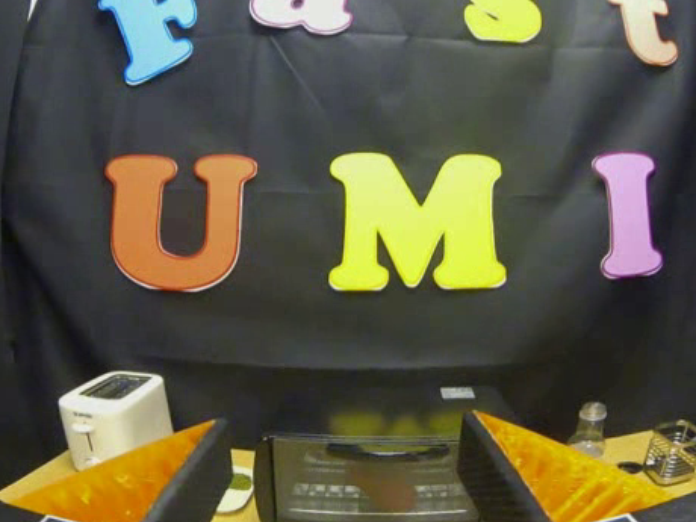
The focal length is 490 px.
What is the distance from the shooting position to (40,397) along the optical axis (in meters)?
0.88

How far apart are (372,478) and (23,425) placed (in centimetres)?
79.7

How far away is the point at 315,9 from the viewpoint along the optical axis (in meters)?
0.90

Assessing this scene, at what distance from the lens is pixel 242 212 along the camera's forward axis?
89.1cm

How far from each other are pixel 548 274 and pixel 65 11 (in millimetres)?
1229

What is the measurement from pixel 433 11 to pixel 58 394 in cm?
125.0

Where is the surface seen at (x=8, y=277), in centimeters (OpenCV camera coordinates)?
(-69.7, 5.8, 82.0)

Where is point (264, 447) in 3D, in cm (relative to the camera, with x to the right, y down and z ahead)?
(-9.6, 24.6, 51.8)

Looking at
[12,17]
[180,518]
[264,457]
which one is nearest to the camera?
[180,518]

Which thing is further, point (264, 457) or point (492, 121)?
point (492, 121)

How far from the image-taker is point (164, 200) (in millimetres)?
889

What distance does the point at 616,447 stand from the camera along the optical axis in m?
0.75

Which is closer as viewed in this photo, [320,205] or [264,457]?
[264,457]

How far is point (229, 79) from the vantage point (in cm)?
89.3

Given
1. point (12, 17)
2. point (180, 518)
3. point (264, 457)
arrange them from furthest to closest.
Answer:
point (12, 17)
point (264, 457)
point (180, 518)

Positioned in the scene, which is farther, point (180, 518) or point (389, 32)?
point (389, 32)

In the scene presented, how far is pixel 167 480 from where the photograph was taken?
10.5cm

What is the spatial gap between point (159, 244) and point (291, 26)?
57.6 cm

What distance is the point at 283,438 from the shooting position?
1.710 feet

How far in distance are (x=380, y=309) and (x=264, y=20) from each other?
0.72 meters

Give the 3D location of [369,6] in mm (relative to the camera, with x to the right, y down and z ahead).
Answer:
(47, -613, 900)

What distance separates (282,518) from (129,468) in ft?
1.76

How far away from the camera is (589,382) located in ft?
2.84
